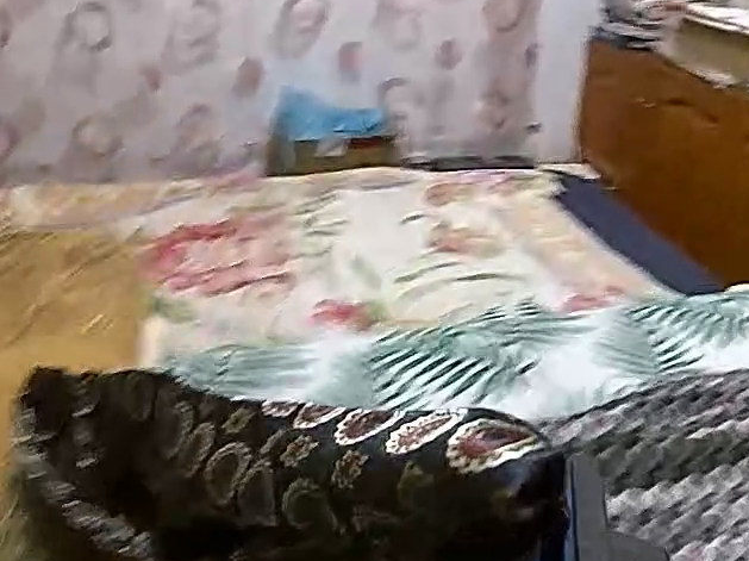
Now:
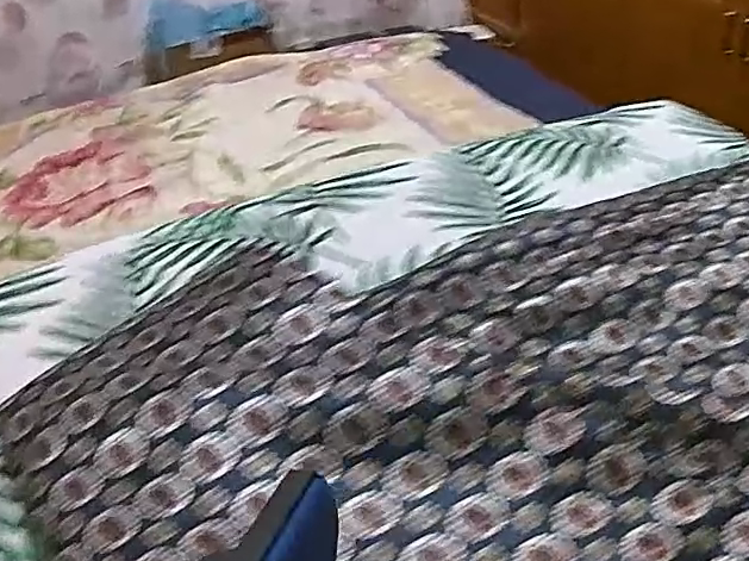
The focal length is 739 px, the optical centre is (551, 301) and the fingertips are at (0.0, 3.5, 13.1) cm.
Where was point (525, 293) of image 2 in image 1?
[689, 430]
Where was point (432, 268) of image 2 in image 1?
[619, 403]
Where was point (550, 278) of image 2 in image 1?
[706, 422]
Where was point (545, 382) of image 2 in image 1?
[707, 498]
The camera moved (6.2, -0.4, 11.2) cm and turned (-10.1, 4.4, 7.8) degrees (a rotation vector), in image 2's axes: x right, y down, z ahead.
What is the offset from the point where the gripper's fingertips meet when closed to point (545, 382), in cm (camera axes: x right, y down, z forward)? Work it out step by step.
Match in image 1: (707, 498)
Lens distortion: too large to triangulate
Estimated depth ≈ 26.2 cm
Right of the camera = (x - centre x) · depth / focal length = (545 - 551) · 26.2 / 739 = -0.2 cm
Down from the camera = (y - centre y) · depth / focal length = (382 - 301) · 26.2 / 739 = 2.9 cm
Offset = (right, down, depth) - fingertips = (-0.2, 2.9, 26.2) - (0.0, 3.5, 13.1) = (-0.2, -0.6, 13.1) cm
Between the fingers? no
